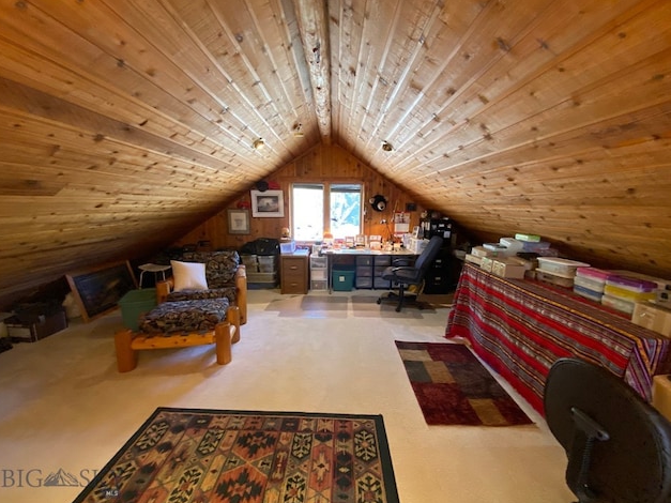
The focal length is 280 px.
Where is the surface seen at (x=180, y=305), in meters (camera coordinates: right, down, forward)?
(-1.51, 0.52, 2.74)

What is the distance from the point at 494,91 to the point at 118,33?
60.0 inches

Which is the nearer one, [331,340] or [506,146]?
[506,146]

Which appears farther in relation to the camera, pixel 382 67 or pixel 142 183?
pixel 142 183

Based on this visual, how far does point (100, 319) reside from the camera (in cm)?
347

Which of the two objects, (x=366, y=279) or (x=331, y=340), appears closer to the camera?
(x=331, y=340)

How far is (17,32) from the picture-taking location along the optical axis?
853mm

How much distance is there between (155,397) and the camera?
6.82ft

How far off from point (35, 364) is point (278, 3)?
3.38m

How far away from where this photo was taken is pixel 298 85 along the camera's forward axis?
2.18m

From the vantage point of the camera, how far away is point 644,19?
2.29 ft

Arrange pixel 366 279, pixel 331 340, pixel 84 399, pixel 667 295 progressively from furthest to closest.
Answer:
pixel 366 279, pixel 331 340, pixel 84 399, pixel 667 295

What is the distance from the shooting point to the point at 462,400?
208 centimetres

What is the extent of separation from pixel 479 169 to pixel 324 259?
2847 mm

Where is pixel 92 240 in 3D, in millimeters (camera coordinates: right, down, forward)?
(-2479, -117, 2876)

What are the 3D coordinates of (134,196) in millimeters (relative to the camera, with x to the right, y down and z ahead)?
(-1764, -485, 2468)

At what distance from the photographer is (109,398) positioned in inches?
81.1

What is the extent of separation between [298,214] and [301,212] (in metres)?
0.07

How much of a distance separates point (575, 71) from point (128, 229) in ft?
12.7

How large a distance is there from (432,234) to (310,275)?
81.1 inches

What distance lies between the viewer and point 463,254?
437 cm

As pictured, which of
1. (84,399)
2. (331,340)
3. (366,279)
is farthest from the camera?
(366,279)

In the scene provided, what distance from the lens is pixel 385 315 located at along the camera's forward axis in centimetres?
365
